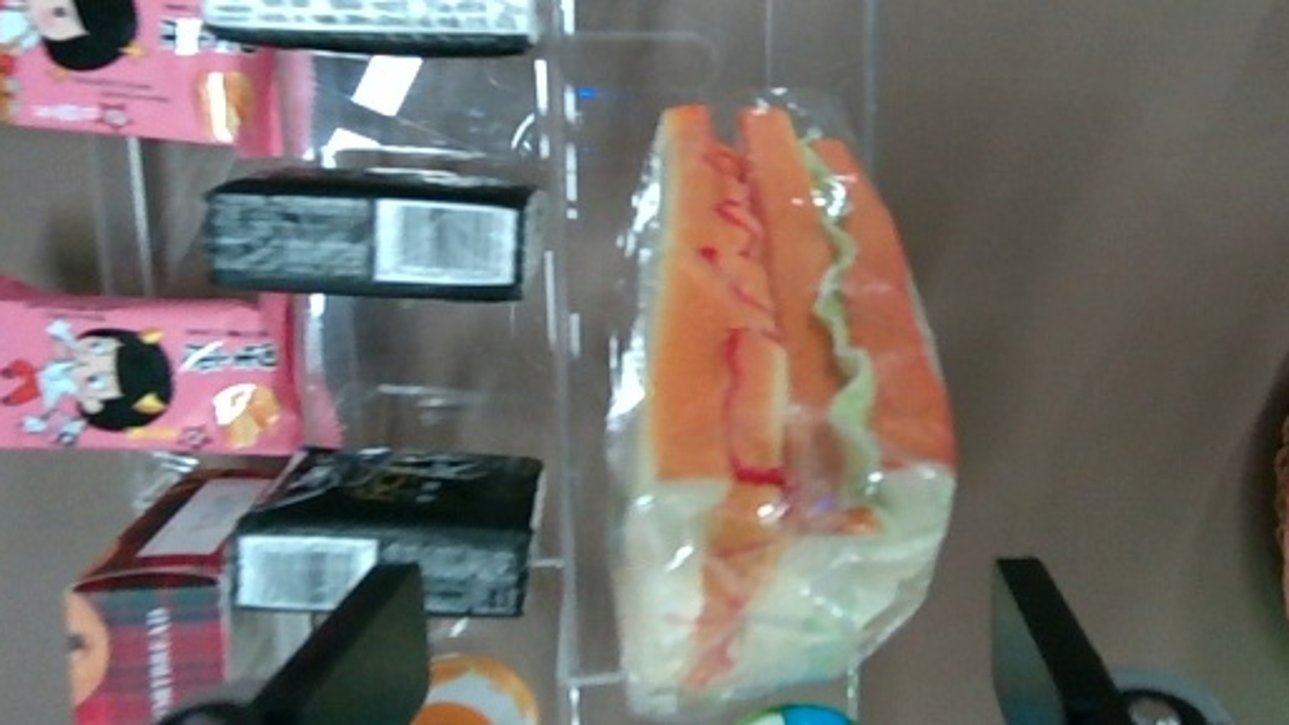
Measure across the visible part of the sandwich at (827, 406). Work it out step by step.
True size ~ 5.3 cm
Edge pixels: (612, 410), (948, 405)
Apparent size = sqrt((948 - 612)**2 + (410 - 405)**2) = 336 px
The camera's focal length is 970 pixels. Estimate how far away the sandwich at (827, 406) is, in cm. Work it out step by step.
Depth = focal length * true size / apparent size = 970 * 5.3 / 336 = 15.3 cm
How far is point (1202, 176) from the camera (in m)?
0.414
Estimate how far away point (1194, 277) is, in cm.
42.2
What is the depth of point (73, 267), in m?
0.354
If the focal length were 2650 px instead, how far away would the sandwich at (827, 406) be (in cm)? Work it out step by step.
Depth = focal length * true size / apparent size = 2650 * 5.3 / 336 = 41.8 cm
